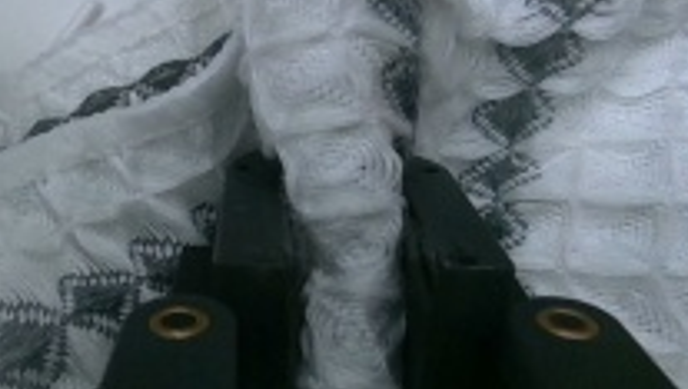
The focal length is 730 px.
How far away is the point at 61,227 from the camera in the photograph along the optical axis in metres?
0.089

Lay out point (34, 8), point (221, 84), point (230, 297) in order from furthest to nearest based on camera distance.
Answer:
point (34, 8), point (221, 84), point (230, 297)

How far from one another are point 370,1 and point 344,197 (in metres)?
0.022

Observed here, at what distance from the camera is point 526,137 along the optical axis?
0.336 ft

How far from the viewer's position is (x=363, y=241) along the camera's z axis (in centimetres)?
7.8

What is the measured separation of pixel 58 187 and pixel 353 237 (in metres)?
0.040

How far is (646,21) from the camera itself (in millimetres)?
105

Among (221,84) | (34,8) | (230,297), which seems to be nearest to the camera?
(230,297)

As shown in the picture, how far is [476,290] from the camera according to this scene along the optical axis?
70mm

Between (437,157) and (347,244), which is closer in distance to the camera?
(347,244)

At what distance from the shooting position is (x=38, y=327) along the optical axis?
0.084 meters

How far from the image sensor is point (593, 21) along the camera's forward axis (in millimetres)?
103

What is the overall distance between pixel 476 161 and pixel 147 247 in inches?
1.80

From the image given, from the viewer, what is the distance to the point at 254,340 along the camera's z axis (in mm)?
71

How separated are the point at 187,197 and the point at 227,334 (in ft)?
0.106

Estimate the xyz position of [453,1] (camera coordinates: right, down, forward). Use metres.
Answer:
(0.014, -0.026, 0.097)

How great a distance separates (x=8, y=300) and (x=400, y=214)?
4.9cm

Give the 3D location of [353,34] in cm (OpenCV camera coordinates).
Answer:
(0.1, -1.7, 7.9)

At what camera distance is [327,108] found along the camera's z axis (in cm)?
7.8

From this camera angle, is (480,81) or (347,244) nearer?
(347,244)

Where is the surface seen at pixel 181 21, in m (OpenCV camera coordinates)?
(-0.023, -0.025, 0.100)

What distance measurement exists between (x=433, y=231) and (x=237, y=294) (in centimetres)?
2.1

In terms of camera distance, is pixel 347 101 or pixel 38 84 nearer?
pixel 347 101
